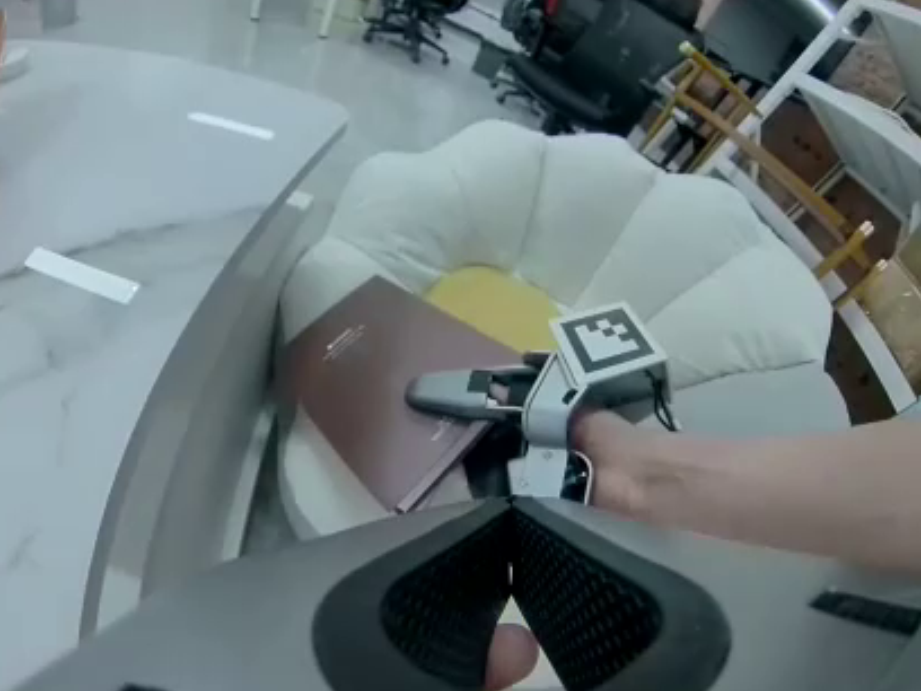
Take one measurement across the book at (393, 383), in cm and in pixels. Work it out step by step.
True size ≈ 14.7 cm
Edges: (332, 445), (457, 320)
Apparent size = √((457 − 332)² + (445 − 320)²) = 177 px
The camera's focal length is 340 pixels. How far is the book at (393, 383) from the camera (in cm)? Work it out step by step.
Distance from the camera = focal length × true size / apparent size = 340 × 14.7 / 177 = 28.2 cm
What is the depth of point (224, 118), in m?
0.203
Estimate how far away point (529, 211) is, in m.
0.573
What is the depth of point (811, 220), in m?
1.251
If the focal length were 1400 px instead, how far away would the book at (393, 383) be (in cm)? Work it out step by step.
Distance from the camera = focal length × true size / apparent size = 1400 × 14.7 / 177 = 116.3 cm
